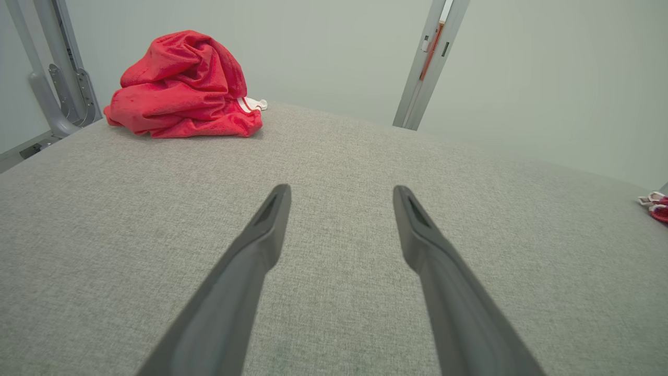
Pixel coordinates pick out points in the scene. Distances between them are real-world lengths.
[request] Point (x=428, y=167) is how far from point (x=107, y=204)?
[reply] 35.2 cm.
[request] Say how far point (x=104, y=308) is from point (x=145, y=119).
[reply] 19.8 cm.
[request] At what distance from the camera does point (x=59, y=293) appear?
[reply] 15.6 cm.
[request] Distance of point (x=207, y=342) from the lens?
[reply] 5.2 cm.
